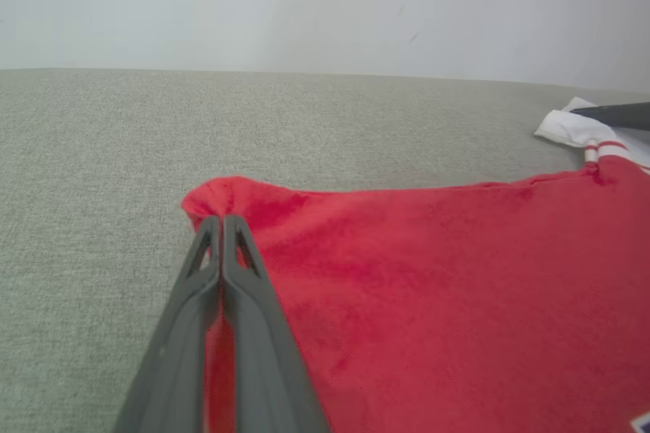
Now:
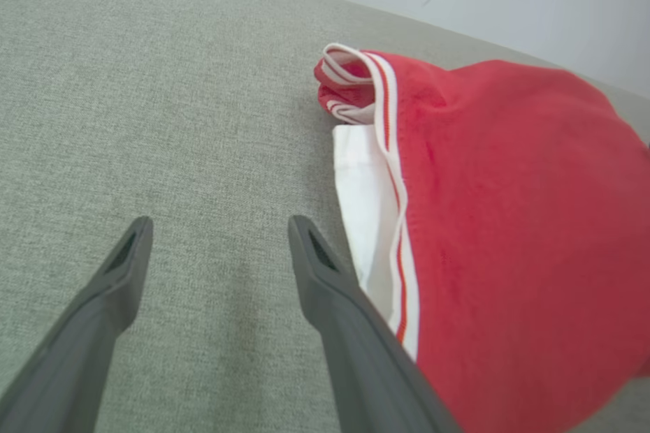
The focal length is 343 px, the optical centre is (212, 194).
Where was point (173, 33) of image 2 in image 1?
[126, 284]
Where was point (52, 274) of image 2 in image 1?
out of view
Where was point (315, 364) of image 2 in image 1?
out of view
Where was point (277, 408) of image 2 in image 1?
out of view
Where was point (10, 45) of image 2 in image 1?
out of view
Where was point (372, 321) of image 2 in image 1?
on the gripper
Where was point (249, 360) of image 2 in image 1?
out of view
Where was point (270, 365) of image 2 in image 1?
out of view
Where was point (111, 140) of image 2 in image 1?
out of view
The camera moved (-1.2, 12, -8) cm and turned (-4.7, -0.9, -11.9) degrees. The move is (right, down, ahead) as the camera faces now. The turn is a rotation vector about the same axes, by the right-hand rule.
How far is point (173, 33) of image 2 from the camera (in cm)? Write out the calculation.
Match in image 1: (126, 284)
Lens distortion: small
With the camera's turn undone = (126, 284) rotated by (4.7, 0.9, 11.9) degrees = (119, 236)
Disparity in y = 236 - 33 = 203 px
Pixels from centre = 236 - 194 = 42 px
Depth = (focal length × move down - pixels from centre × move ahead) / disparity = (343 × 12 - 42 × (-8)) / 203 = (4116 - (-336)) / 203 = 4452 / 203 = 21.9 cm
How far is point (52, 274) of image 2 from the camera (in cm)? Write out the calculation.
Match in image 1: out of view, so can't triangulate
Estimated depth ≈ 12.4 cm
